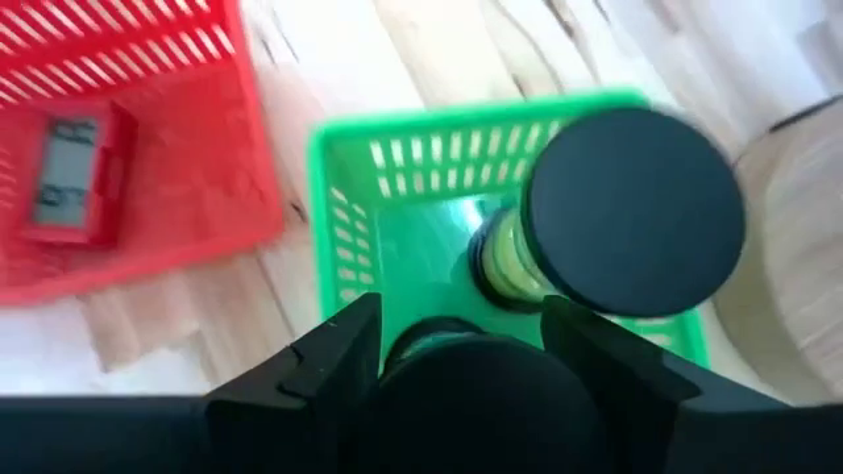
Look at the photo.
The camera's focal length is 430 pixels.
Question: What's the length of the vector from the small red clock at (81, 159) to the green basket at (416, 173)? (Unit: centimetres) Digits only.
Answer: 14.3

Question: The small red clock: how long? (Unit: centimetres) Digits only.
Answer: 6.1

Question: What depth would a depth sensor at the camera report for the green basket? (Unit: centimetres) Digits only.
Answer: 16.5

